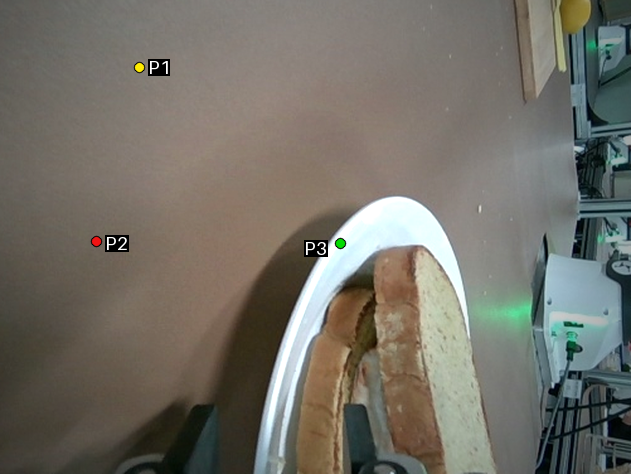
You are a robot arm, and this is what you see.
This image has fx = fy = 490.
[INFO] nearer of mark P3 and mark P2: mark P2
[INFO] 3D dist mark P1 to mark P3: 8.8 cm
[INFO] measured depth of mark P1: 14.5 cm
